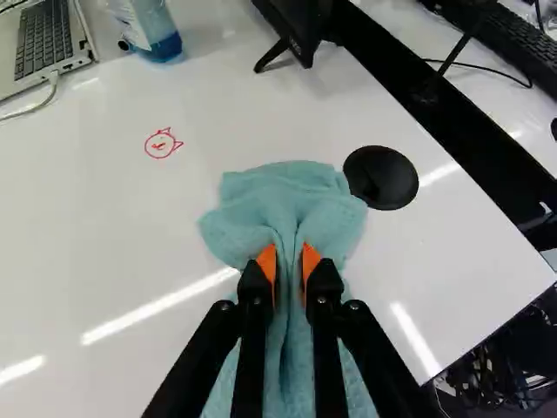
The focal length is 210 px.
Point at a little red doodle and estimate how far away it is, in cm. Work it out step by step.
Position in the image: (160, 144)
Endpoints: (148, 154), (173, 135)
Apparent size = √((173 − 148)² + (154 − 135)²) = 31 px
Real size ≈ 4.0 cm
Distance = focal length × real size ÷ apparent size = 210 × 4.0 ÷ 31 = 27.1 cm
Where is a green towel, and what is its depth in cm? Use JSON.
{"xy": [282, 190], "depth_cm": 22.9}
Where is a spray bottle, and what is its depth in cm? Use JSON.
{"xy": [155, 31], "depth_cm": 29.4}
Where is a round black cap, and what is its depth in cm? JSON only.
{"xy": [380, 178], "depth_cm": 24.7}
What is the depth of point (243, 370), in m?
0.090
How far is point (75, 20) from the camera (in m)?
0.367
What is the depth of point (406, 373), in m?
0.089
